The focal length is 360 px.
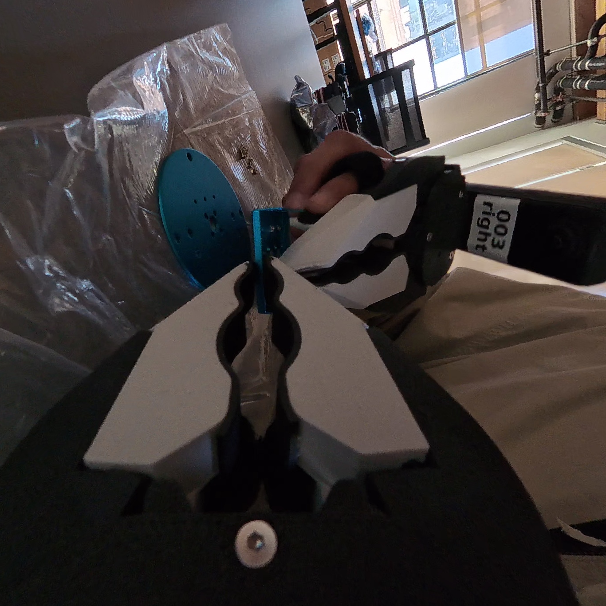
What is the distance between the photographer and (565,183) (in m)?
3.897

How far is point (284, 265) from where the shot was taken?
0.409 ft

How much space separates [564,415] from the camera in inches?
11.98

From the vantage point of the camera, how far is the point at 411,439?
71 mm

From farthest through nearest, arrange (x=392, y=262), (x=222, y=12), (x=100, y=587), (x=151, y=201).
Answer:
(x=222, y=12), (x=392, y=262), (x=151, y=201), (x=100, y=587)

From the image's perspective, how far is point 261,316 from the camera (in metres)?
0.222

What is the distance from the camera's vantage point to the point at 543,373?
0.333 meters

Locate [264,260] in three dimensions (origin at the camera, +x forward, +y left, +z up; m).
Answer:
(0.129, 0.015, 0.016)

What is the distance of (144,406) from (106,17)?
0.165m

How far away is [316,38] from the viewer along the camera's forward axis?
319.9 centimetres

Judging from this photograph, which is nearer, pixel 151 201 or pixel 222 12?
pixel 151 201

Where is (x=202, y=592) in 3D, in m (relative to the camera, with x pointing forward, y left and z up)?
(0.045, 0.013, -0.037)

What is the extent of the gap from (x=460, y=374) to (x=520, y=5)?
21.838 feet

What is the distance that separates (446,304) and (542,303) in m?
0.085

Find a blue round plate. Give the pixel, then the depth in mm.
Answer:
[195, 215], 172 mm

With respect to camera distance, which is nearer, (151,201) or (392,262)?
(151,201)

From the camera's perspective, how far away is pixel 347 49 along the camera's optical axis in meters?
2.141

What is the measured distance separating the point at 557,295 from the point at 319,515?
411 millimetres
